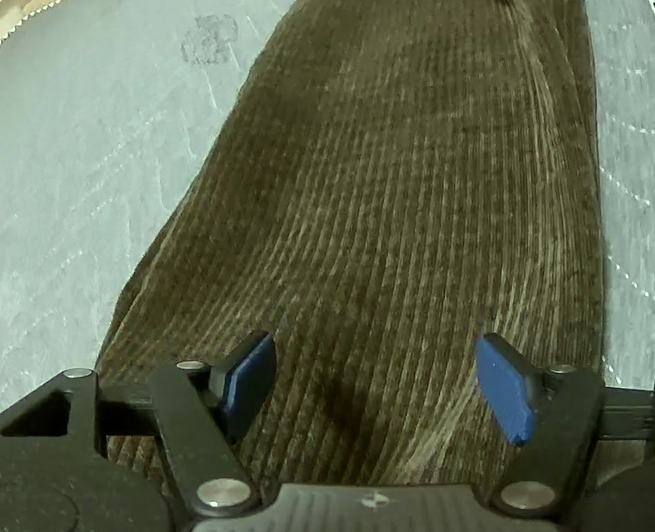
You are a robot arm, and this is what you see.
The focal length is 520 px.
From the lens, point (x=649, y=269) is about 0.179 m away.
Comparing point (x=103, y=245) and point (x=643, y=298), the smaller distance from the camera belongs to point (x=643, y=298).
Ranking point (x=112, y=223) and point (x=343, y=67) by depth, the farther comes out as point (x=112, y=223).
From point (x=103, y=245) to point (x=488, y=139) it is 0.265 m.
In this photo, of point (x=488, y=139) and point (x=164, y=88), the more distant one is point (x=164, y=88).
